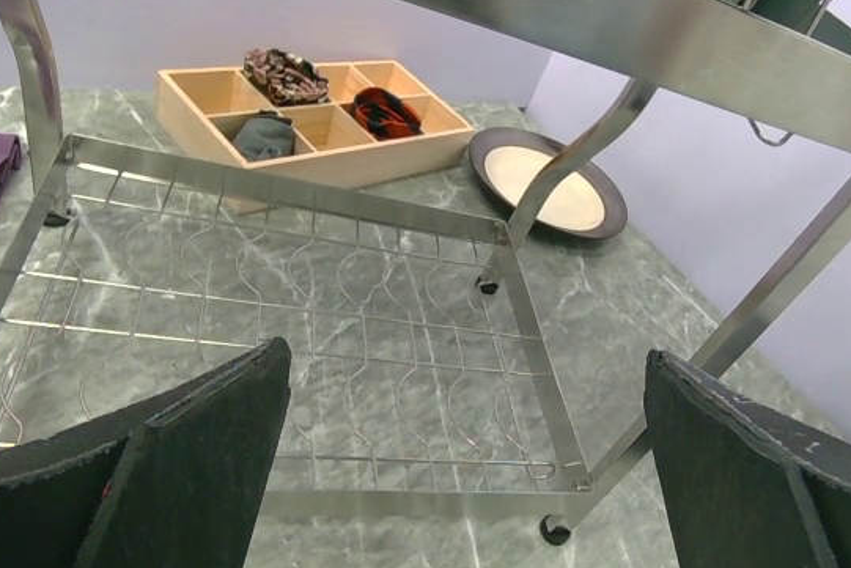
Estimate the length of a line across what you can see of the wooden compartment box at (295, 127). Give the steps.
Physical span ≈ 33.2 cm
Edges: (168, 133), (464, 120)
Apparent span = √((464 − 168)² + (133 − 120)²) = 296 px
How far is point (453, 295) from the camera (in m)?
0.609
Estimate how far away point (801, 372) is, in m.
0.753
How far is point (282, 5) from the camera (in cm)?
68.4
